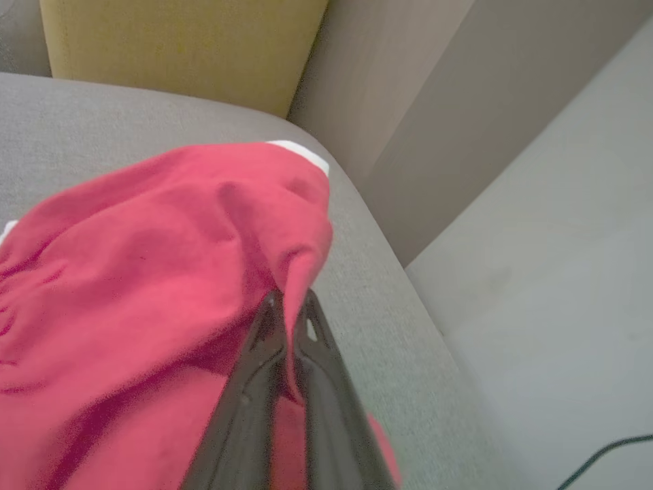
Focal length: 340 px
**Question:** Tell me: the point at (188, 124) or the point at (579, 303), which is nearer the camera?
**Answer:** point at (188, 124)

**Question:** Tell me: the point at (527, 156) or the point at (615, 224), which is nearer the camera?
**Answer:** point at (615, 224)

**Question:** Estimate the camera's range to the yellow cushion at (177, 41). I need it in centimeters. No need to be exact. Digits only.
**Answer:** 35

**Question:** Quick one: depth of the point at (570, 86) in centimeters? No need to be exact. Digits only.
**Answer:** 36

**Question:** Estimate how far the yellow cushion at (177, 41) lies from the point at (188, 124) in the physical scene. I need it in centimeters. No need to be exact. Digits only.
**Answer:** 14

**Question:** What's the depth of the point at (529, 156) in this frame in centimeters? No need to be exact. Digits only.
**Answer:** 41

